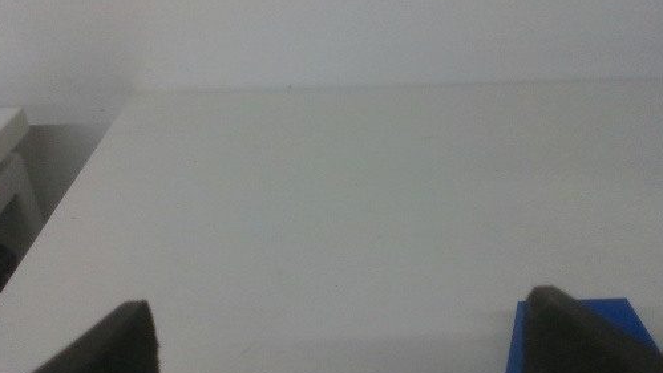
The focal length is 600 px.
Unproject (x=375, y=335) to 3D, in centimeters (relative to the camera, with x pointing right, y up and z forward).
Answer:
(2.5, -8.3, 33.8)

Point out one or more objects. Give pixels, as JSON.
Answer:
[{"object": "blue cube", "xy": [614, 311]}]

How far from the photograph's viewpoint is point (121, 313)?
10.8 cm

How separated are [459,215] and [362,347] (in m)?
0.146

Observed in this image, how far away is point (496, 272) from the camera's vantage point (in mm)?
382

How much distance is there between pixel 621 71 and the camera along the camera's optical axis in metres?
0.625

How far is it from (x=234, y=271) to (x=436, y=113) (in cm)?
28.4

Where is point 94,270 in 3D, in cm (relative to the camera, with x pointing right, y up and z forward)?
(-15.4, -5.4, 39.1)

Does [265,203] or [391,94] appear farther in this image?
[391,94]

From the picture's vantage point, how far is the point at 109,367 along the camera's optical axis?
0.096 meters

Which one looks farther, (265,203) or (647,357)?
(265,203)

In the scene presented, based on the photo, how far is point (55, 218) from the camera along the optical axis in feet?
1.453

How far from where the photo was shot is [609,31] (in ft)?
1.981

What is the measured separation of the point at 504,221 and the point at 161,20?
38.4 centimetres

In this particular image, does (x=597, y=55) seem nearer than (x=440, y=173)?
No

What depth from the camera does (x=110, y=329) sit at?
0.333 ft

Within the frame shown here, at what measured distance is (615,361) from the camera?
87 mm

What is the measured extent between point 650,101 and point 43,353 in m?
0.565
